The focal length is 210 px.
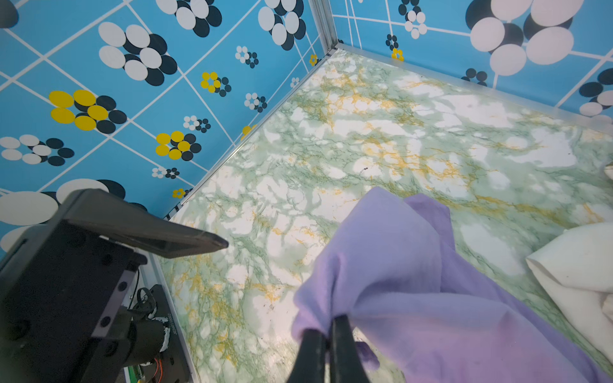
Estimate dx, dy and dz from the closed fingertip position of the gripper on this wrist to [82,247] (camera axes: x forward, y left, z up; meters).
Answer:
(0.023, 0.131, 0.019)

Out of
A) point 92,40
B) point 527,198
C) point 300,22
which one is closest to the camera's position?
point 527,198

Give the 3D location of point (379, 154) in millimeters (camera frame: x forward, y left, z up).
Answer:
(435, -117, 59)

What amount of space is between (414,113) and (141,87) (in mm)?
579

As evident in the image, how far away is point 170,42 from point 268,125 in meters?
0.257

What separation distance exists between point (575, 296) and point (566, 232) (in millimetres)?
70

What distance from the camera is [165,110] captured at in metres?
0.500

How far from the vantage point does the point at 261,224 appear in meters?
0.454

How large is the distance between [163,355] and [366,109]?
60.9cm

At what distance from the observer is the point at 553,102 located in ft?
1.265

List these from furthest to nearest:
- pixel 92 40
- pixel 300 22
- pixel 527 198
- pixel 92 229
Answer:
pixel 300 22, pixel 92 40, pixel 527 198, pixel 92 229

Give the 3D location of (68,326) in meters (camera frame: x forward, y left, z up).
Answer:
(0.112, 0.132, -0.069)

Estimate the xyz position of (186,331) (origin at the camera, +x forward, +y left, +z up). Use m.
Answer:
(0.401, 0.255, -0.257)

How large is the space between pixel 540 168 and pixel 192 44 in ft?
2.282

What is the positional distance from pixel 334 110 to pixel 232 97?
288 mm

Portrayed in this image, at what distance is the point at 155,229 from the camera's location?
116mm

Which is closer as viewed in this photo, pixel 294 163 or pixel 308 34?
pixel 294 163

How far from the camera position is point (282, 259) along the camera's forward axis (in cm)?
40.4

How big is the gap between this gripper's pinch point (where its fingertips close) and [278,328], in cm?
31.8

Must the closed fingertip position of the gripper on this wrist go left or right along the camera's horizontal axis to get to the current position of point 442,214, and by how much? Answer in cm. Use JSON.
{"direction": "right", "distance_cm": 18.8}

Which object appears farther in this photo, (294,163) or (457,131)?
(294,163)

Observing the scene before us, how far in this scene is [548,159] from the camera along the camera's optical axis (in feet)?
1.100

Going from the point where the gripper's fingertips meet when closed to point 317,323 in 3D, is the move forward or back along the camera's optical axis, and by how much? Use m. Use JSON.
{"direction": "back", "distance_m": 0.018}

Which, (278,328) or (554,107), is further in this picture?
(554,107)

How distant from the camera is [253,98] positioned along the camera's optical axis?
63.4 centimetres

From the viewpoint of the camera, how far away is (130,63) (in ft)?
1.387

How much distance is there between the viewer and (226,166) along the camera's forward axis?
1.875 ft
